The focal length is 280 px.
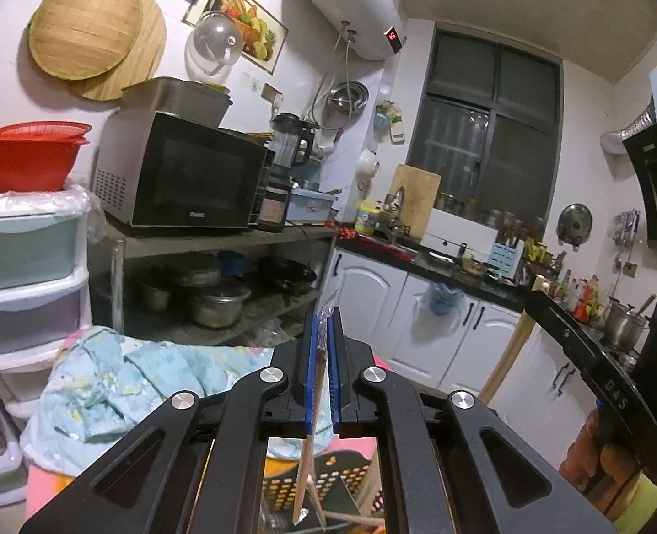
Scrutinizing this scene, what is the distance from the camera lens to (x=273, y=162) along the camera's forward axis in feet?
3.168

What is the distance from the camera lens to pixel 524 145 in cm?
159.3

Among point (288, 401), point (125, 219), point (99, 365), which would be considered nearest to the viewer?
point (288, 401)

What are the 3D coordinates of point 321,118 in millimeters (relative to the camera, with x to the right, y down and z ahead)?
(-36, -961, 1649)

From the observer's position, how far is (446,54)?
172.4 centimetres

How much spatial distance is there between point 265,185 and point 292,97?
2.607 feet

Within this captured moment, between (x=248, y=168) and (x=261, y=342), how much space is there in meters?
0.750

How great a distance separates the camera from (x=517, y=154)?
5.352ft

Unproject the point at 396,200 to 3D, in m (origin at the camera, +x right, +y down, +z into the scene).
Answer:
(0.403, -0.388, 1.590)

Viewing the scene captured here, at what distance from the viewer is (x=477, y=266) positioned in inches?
61.96

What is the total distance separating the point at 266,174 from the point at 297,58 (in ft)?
2.970

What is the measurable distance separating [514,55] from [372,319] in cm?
248.0

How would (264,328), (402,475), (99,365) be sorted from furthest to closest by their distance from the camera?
1. (264,328)
2. (99,365)
3. (402,475)

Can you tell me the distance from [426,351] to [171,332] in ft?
4.117

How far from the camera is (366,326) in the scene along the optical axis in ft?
5.140

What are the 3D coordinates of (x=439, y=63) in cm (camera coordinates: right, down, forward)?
(95.4, -167.2, 176.4)

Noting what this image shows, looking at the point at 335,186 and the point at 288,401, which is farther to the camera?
the point at 335,186

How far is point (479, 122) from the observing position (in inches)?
68.76

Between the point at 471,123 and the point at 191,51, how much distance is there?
1.965 metres

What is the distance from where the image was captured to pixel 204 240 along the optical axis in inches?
27.29

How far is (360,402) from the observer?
7.2 cm

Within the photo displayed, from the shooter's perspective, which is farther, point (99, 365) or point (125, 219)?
point (125, 219)
